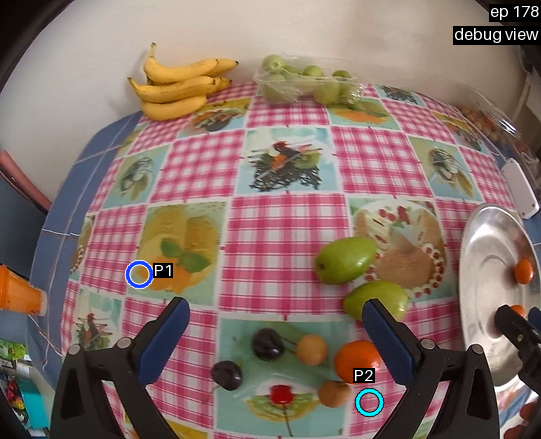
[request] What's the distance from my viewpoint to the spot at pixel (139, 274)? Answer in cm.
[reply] ~20.2 cm
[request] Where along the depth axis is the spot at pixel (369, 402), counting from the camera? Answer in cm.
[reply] ~12.5 cm
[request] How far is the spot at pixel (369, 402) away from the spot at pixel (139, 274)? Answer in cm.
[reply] ~27.3 cm
